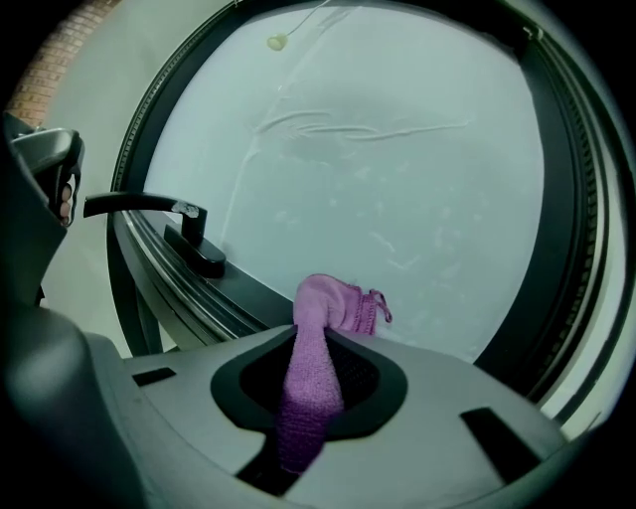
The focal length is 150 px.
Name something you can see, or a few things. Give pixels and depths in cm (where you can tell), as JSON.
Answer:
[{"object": "black lever handle", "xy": [193, 225], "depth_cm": 13.0}, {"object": "cloth", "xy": [333, 308]}, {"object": "frosted pale pane", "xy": [398, 149], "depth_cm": 11.8}]

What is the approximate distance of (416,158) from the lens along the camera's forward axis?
11.5 cm

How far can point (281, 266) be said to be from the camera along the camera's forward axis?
16.1 centimetres

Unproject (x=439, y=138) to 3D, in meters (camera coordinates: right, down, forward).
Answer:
(0.123, -0.116, 0.105)

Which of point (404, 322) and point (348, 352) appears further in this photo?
point (404, 322)

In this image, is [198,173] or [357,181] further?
[198,173]

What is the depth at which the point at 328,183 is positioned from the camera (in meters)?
0.14

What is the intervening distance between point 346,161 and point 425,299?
157mm

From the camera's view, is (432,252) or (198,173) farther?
(198,173)

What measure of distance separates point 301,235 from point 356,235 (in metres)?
0.05

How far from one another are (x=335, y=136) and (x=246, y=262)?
6.84 inches

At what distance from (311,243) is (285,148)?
111 mm

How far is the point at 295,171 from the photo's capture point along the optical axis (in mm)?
146

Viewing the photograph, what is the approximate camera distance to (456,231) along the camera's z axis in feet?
0.37

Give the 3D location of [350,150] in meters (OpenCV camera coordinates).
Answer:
(0.032, -0.102, 0.130)

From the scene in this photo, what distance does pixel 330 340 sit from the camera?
9.1 cm

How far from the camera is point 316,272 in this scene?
0.496ft

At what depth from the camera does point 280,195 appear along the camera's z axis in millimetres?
153
